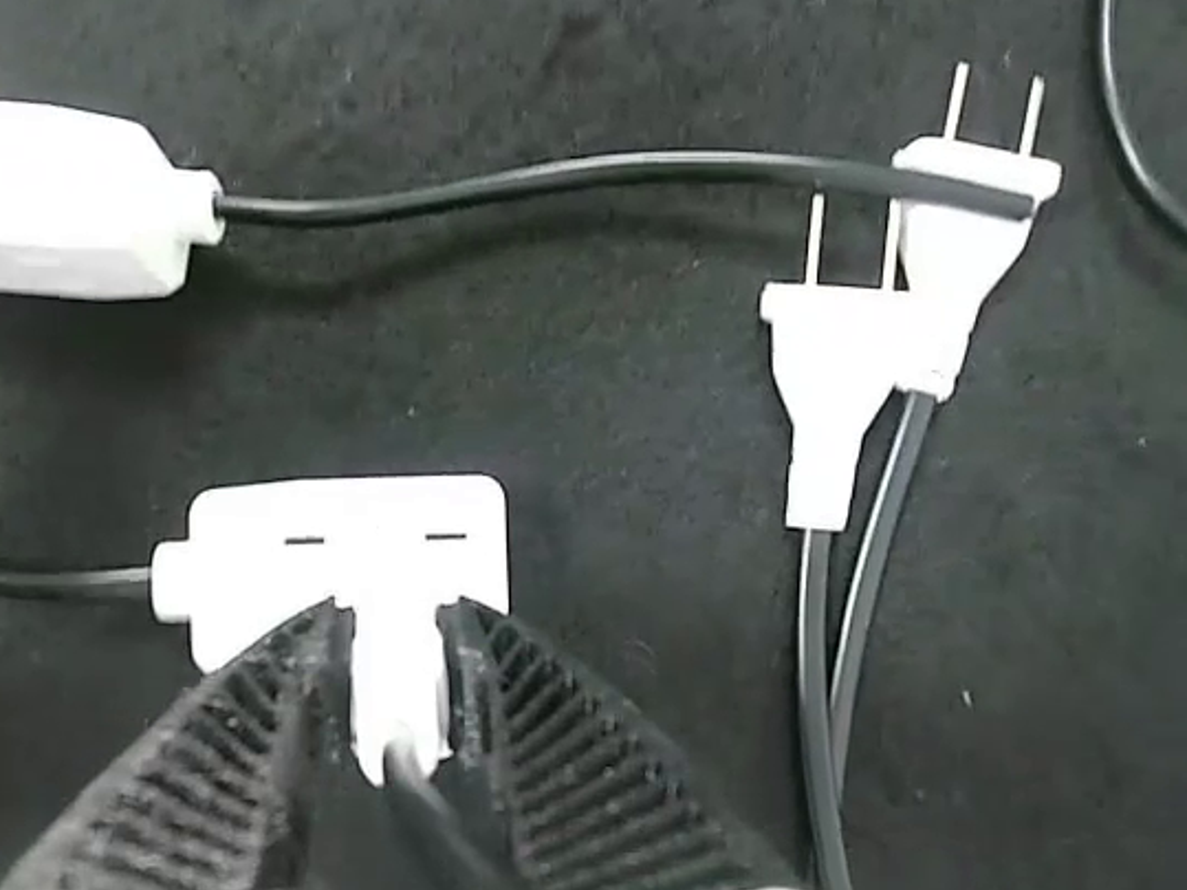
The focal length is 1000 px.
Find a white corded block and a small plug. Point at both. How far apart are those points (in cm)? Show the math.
White corded block: pixel (9, 197), depth ~ 14.4 cm
Small plug: pixel (837, 335), depth ~ 15.6 cm
Gap in the image plane ~ 12.5 cm
Depth gap = 15.6 - 14.4 = 1.2 cm
Total distance = sqrt(gap in the image plane**2 + depth gap**2) = sqrt(12.5**2 + 1.2**2) = 12.6 cm
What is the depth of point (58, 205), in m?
0.14
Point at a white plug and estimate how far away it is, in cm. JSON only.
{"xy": [959, 252], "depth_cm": 15.6}
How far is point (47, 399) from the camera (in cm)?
17.2
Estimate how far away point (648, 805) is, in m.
0.10
